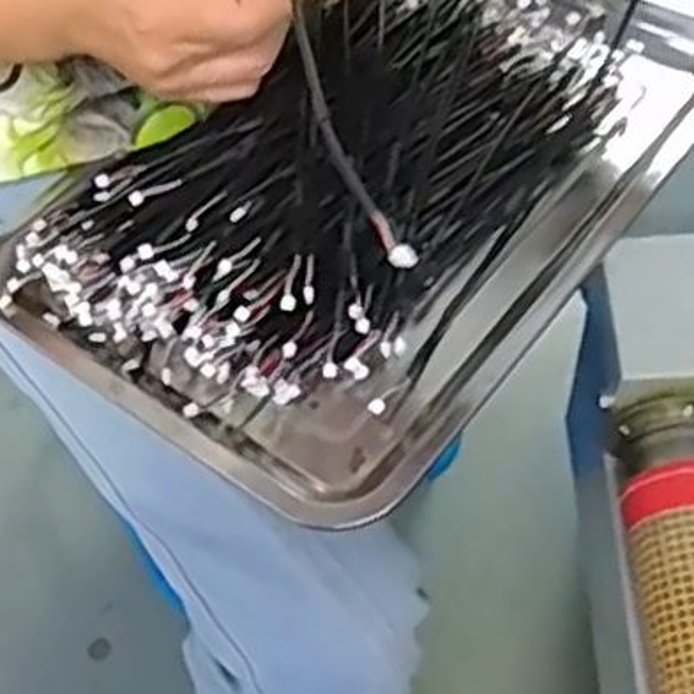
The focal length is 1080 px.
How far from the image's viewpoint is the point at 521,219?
1.941 ft

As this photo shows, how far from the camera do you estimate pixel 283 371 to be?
547 mm

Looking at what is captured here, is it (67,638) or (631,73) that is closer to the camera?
(631,73)

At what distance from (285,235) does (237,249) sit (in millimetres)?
27

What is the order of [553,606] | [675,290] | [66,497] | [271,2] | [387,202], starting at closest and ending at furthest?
1. [271,2]
2. [675,290]
3. [387,202]
4. [553,606]
5. [66,497]

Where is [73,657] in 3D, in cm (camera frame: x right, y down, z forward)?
(-28.3, 32.2, 110.6)

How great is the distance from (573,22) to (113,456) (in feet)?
1.220

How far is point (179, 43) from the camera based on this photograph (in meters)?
0.491

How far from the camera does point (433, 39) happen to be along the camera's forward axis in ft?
2.116

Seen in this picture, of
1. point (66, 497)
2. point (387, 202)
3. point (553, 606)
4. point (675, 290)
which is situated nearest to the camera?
point (675, 290)

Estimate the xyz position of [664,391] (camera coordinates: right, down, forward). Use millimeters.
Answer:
(151, 21, 509)

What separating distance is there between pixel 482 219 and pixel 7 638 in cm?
81.5

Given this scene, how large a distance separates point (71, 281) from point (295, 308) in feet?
0.393

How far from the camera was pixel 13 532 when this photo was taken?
121.0cm

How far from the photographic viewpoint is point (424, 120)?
2.032 feet

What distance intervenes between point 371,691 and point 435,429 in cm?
14.6

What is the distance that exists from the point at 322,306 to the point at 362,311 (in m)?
0.021

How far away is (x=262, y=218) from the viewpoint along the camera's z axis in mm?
574

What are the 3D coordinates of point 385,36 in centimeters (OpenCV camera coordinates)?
(2.3, -18.2, 64.1)

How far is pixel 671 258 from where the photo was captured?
0.547m

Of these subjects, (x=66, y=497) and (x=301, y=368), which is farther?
(x=66, y=497)

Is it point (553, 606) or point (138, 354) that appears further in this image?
point (553, 606)

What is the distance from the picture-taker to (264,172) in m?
0.591
